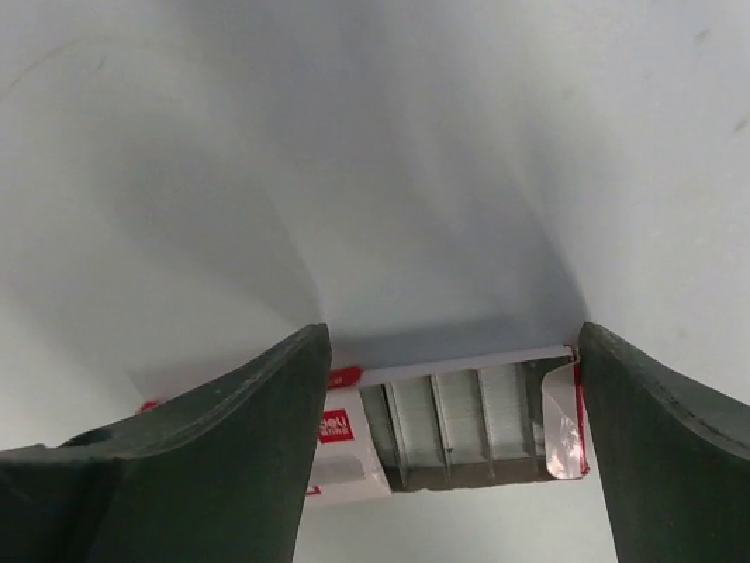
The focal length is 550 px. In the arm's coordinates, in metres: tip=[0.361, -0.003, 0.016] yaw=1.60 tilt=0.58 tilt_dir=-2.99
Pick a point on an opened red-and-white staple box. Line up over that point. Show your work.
Opened red-and-white staple box: at (450, 427)
Where the gripper would land: (453, 332)
Offset right in the image: about -0.001 m
Offset up in the image: about -0.029 m
Image right, in the arm's axes = (cos(yaw), sin(yaw)) = (cos(1.60), sin(1.60)) = (-0.029, 1.000)
Image up, in the arm's axes = (-sin(yaw), cos(yaw)) = (-1.000, -0.029)
Move = offset right * image right + offset up * image up = -0.001 * (-0.029, 1.000) + (-0.029) * (-1.000, -0.029) = (0.029, 0.000) m
New position = tip + move = (0.361, -0.003) + (0.029, 0.000) = (0.390, -0.003) m
Distance to move = sqrt(0.029^2 + 0.000^2) = 0.029 m
Lined up already (within 0.02 m)? 0.029 >= 0.02, so no
